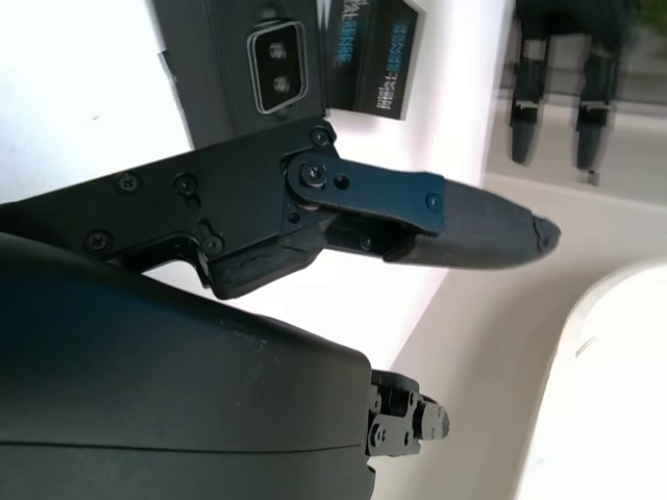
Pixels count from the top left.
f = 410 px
the spot at x=138, y=155 depth (from camera)	21.2 cm
estimated depth of the spot at x=295, y=49	22.8 cm
the spot at x=295, y=49 → the spot at x=622, y=375 length	78.7 cm
